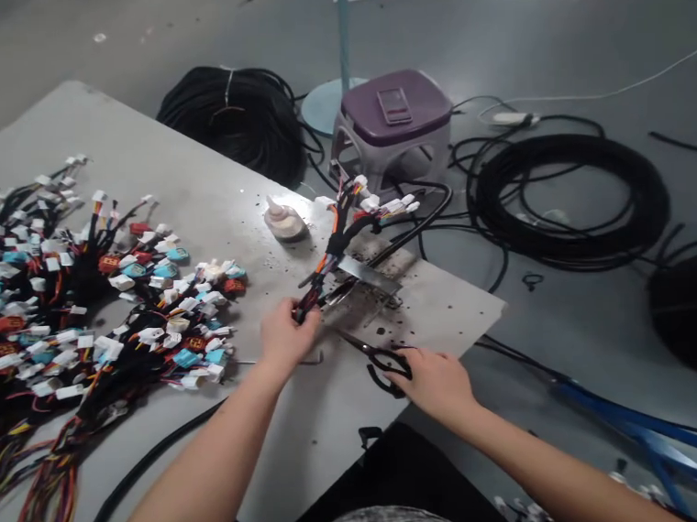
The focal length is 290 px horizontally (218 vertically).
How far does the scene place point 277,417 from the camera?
437 mm

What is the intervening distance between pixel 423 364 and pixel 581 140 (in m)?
1.578

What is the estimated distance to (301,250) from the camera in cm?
52.6

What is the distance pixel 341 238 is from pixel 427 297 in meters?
0.213

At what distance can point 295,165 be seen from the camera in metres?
1.379

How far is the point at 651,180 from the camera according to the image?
136.6 centimetres

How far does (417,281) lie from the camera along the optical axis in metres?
0.513

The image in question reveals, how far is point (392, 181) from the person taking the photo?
50.23 inches

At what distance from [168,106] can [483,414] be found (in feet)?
5.716

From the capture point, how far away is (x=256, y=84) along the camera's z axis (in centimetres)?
125.6

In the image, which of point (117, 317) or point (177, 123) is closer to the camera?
point (117, 317)

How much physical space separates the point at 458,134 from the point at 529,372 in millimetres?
1387

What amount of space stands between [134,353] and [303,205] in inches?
17.91

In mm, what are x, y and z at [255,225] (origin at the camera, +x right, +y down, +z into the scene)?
(-181, -92, 552)

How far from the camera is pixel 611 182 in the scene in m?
1.378

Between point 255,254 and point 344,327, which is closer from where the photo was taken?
point 344,327

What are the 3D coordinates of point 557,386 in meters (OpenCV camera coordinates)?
(0.761, 0.615, 1.131)

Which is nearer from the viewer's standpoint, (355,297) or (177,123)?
(355,297)

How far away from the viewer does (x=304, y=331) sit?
0.367 meters

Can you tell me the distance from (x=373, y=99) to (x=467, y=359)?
4.392ft

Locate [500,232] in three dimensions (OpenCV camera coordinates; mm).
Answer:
(634, -156, 1344)
